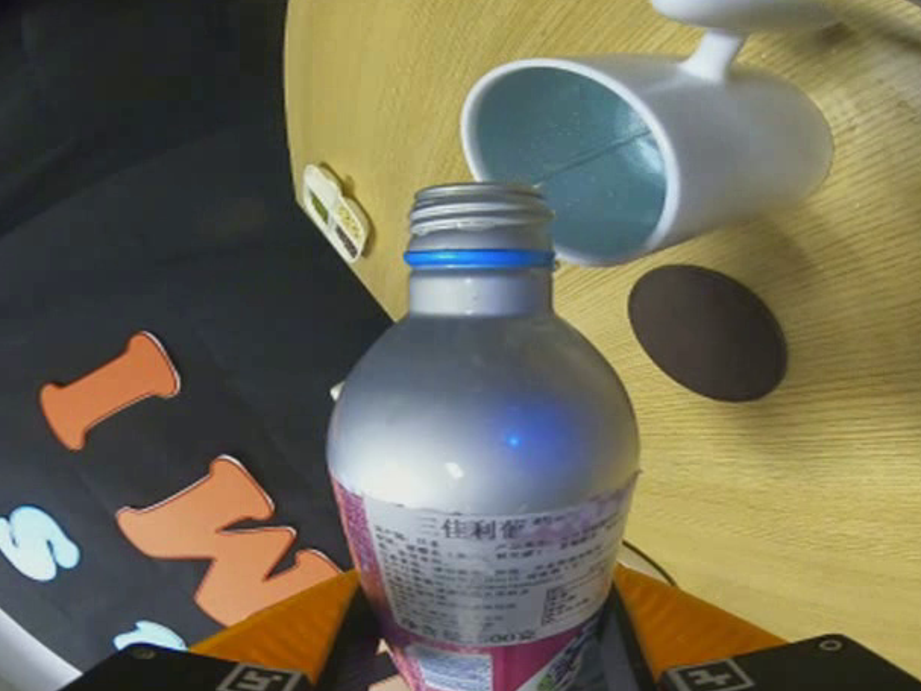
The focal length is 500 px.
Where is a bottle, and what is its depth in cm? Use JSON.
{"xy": [481, 422], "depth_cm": 7.8}
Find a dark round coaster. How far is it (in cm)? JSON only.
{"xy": [704, 321], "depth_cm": 21.0}
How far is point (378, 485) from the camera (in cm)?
8.2
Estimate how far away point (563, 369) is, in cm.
8.4
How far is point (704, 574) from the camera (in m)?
0.377
